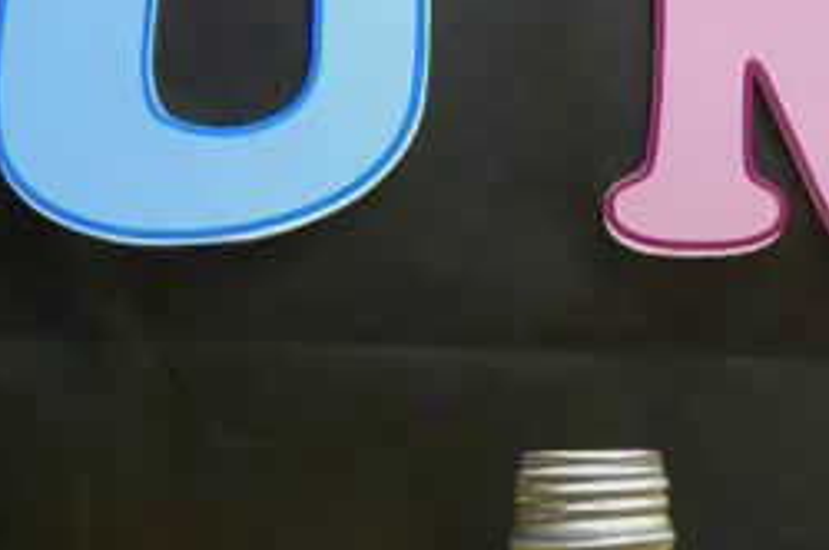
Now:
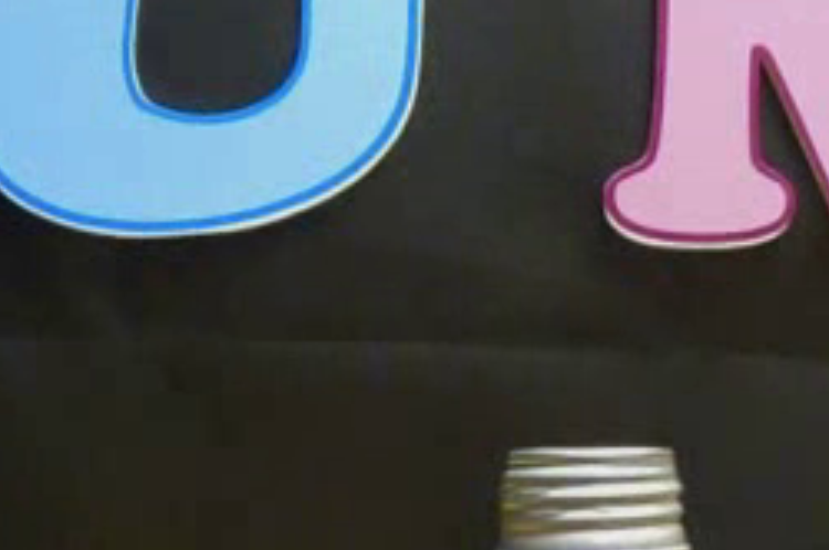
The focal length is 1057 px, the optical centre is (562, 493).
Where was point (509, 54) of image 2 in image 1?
[512, 69]
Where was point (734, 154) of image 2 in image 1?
[729, 164]
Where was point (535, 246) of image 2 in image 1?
[539, 254]
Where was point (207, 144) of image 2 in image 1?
[223, 155]
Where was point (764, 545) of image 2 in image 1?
[757, 541]
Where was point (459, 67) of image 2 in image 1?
[465, 82]
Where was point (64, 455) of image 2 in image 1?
[85, 454]
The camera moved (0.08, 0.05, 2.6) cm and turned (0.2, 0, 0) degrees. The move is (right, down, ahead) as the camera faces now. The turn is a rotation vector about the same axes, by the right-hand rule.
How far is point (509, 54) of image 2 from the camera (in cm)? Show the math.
Same point in image 1: (512, 69)
Lens distortion: too large to triangulate
Depth by eye: about 52.1 cm
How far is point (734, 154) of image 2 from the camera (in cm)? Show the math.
Same point in image 1: (729, 164)
Lens distortion: too large to triangulate
Depth by eye: about 53.9 cm
